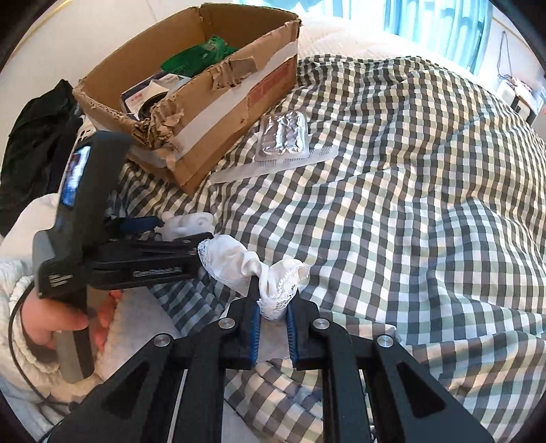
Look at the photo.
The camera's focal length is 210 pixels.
Query: What is the depth value of pixel column 412, row 326? [centimeters] Just the number.
Result: 12.0
Query: Can you tell how far pixel column 266, row 235 is from the camera? [centimeters] Just the number.
Result: 19.7
Query: Point to a gingham bedspread. Answer 'can't see it' if you can't see it.
Result: column 410, row 204
